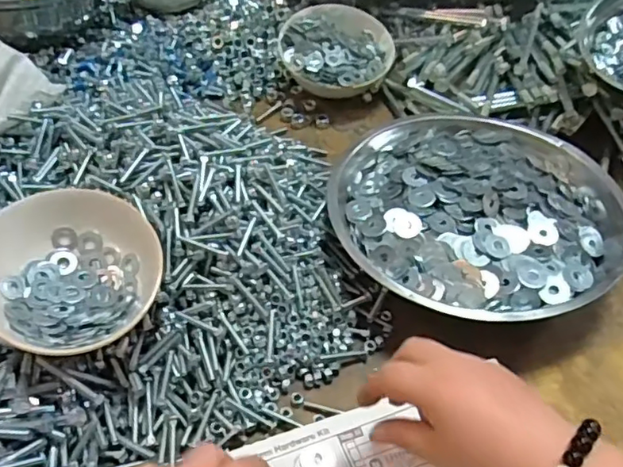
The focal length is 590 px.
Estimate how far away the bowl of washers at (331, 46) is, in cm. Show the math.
Endpoints: (277, 51), (395, 51)
Actual span ~ 14.4 cm
Span in the image = 395 - 277 = 118 px
Depth = focal length * actual span / span in the image = 590 * 14.4 / 118 = 72.0 cm
